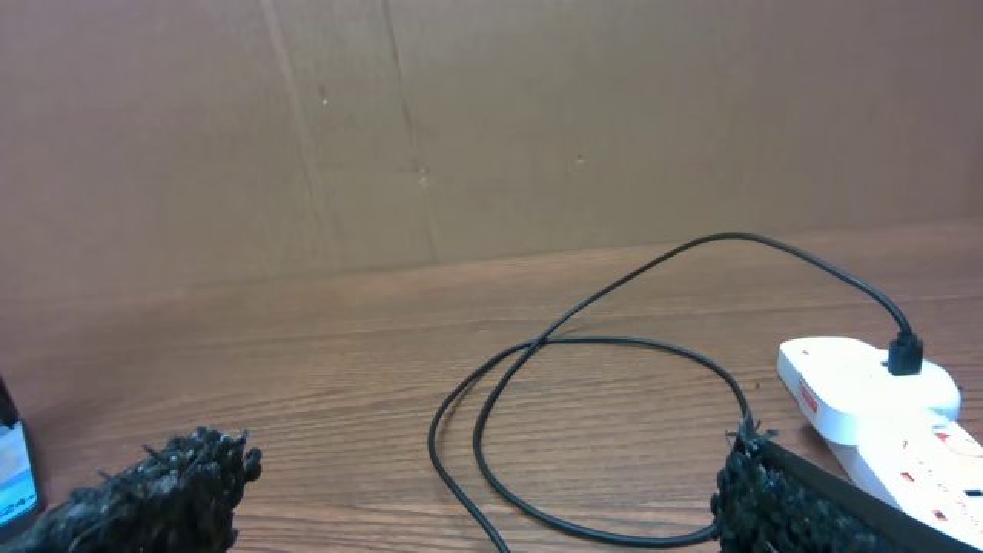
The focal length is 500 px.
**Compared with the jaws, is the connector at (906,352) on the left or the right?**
Pretty sure it's right.

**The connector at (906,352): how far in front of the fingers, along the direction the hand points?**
I'd say 153 mm.

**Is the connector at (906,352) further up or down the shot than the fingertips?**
The connector at (906,352) is further up in the shot.

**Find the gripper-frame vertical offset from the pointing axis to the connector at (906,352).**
It's 77 mm down.

